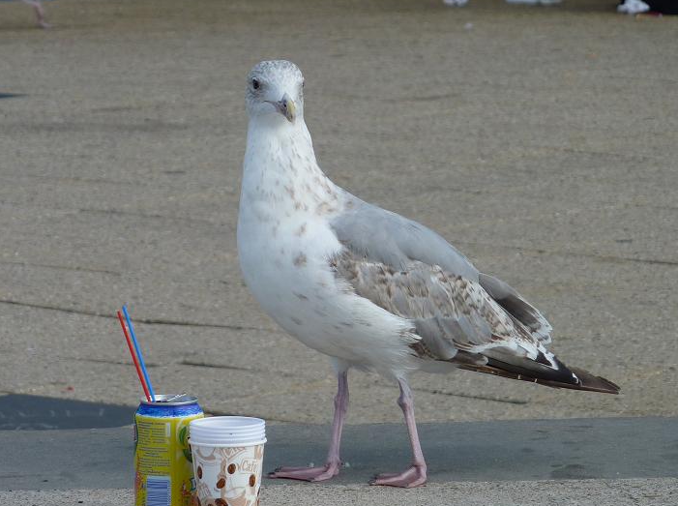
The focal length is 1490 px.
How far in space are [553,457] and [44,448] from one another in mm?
1577

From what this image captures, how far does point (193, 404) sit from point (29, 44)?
12.8 m

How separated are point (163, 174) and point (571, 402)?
449cm

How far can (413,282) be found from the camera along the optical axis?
4262mm

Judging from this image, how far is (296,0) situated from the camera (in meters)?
21.1

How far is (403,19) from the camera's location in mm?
18336

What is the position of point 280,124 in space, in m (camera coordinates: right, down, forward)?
(-0.16, -0.37, 4.24)

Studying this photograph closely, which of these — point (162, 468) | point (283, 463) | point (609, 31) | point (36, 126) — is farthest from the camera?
point (609, 31)

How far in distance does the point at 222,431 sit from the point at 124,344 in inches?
92.6

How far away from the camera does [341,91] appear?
1258 cm

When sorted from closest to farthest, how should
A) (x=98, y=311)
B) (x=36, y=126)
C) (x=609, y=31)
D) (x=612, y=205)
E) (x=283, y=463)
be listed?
(x=283, y=463) < (x=98, y=311) < (x=612, y=205) < (x=36, y=126) < (x=609, y=31)

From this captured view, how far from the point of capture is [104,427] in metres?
4.99

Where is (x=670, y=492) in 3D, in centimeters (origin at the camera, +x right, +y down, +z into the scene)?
(91, 66, 408)

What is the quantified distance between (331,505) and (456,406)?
4.15 feet

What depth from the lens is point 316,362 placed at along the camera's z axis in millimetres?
5770

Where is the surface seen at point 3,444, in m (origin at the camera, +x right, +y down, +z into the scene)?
(-1.06, 0.60, 4.70)

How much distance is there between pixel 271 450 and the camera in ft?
15.3

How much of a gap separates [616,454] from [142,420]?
5.00 feet

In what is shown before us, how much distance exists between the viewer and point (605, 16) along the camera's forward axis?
18373 millimetres

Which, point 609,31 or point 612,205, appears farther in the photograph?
point 609,31

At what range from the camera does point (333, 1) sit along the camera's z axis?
68.4 ft

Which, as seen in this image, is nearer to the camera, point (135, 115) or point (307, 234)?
point (307, 234)
